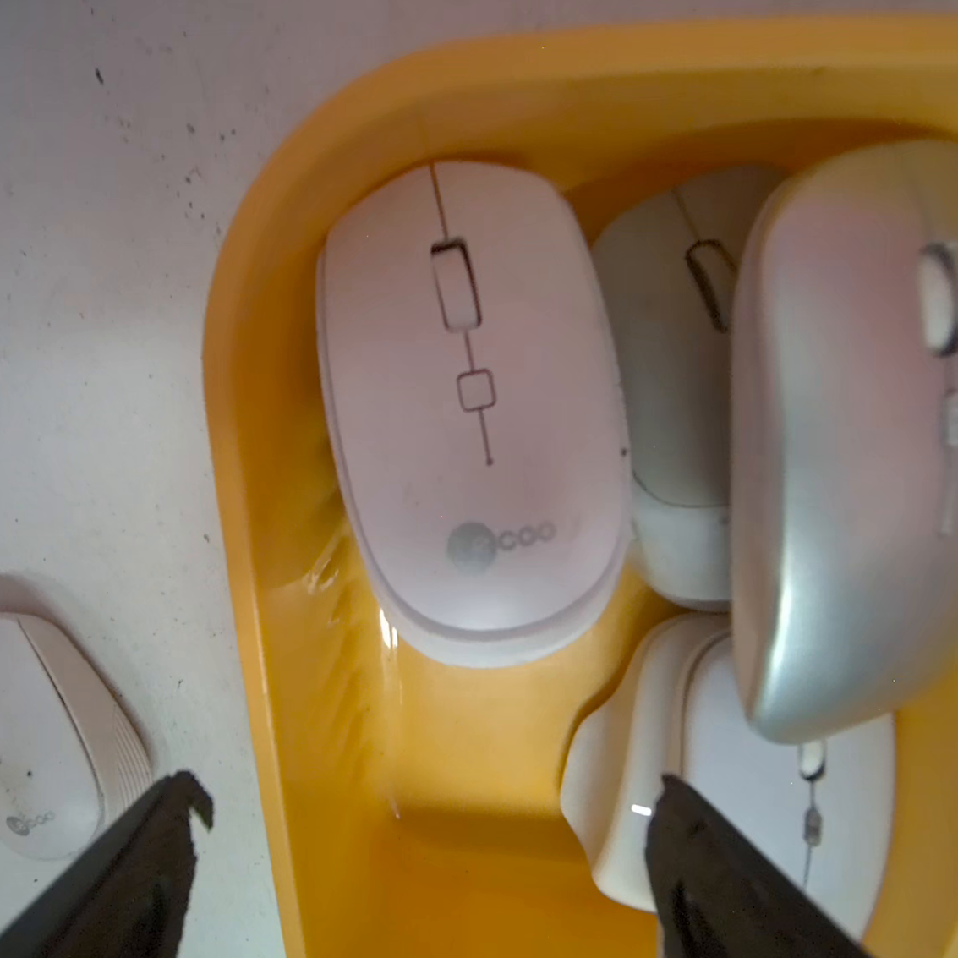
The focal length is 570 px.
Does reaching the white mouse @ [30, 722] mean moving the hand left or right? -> Left
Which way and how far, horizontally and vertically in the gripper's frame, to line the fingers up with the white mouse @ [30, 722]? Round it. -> 13 centimetres to the left, then 6 centimetres down
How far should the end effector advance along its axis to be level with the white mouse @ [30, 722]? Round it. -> 7 centimetres
